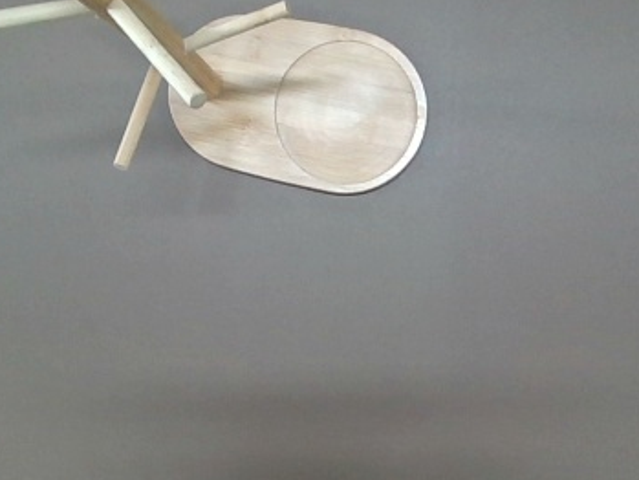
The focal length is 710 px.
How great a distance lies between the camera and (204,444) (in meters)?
0.628

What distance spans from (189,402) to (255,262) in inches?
5.40

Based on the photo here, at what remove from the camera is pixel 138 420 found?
0.633 metres

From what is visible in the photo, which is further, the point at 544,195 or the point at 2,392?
the point at 2,392

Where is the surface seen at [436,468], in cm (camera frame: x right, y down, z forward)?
(10.4, 20.2, 61.2)

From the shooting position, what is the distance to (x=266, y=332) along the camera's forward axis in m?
0.623

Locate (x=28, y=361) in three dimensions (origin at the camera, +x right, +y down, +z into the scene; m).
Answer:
(-0.258, 0.109, 0.640)

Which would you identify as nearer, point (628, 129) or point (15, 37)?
point (628, 129)

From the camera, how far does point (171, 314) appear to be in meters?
0.629

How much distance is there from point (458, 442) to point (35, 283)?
0.398 metres

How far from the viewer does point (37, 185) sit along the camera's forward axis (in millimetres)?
637

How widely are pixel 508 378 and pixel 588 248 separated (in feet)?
0.434

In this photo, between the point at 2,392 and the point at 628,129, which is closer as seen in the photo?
the point at 628,129

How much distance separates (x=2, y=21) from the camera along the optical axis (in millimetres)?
382

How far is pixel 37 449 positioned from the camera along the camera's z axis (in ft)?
2.099

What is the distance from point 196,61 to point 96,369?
28.3cm

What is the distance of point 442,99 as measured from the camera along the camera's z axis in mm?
607

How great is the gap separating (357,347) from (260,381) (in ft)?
0.299

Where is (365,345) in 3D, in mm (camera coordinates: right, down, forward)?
(41, 92, 616)

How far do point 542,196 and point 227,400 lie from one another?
0.327 meters

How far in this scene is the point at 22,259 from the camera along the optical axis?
639mm
